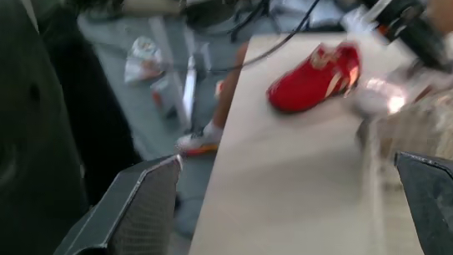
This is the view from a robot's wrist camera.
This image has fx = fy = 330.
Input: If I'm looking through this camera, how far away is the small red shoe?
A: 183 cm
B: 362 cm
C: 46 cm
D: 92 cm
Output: C
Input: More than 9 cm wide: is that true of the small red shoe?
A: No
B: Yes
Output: A
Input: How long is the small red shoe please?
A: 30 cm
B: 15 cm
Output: B
